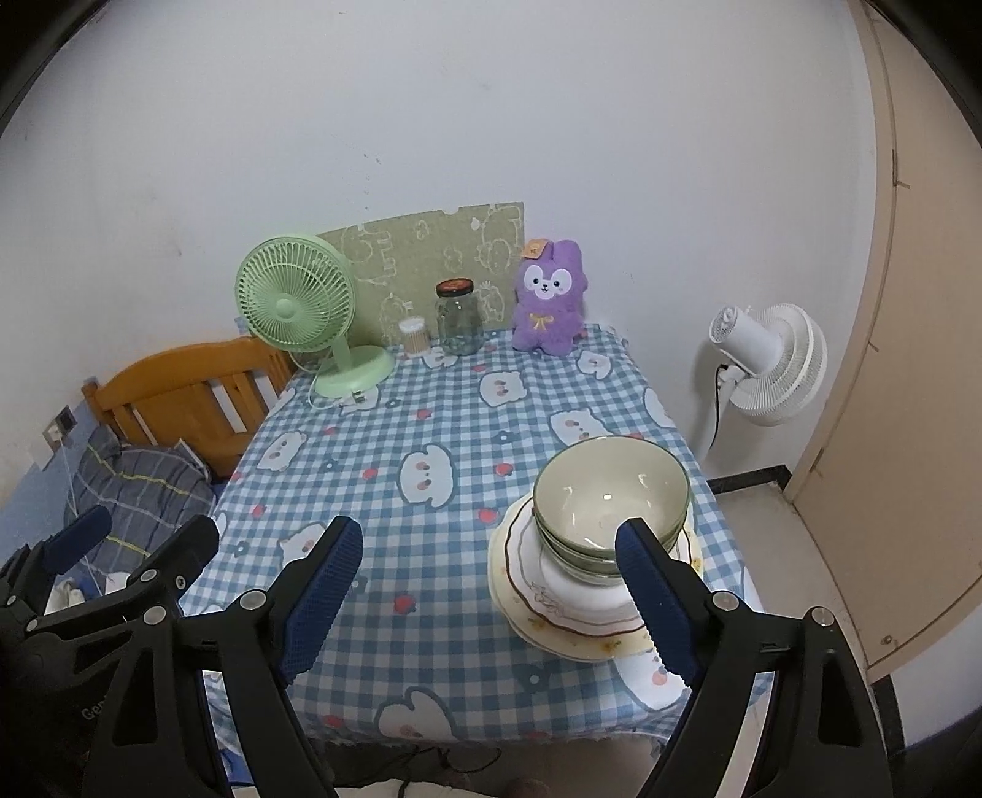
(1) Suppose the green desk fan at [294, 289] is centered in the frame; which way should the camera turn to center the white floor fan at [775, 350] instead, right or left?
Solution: Right
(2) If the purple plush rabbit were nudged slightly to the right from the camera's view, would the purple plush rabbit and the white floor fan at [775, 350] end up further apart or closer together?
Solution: Closer together
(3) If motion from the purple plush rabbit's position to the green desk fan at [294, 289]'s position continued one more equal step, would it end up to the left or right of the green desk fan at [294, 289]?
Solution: Left
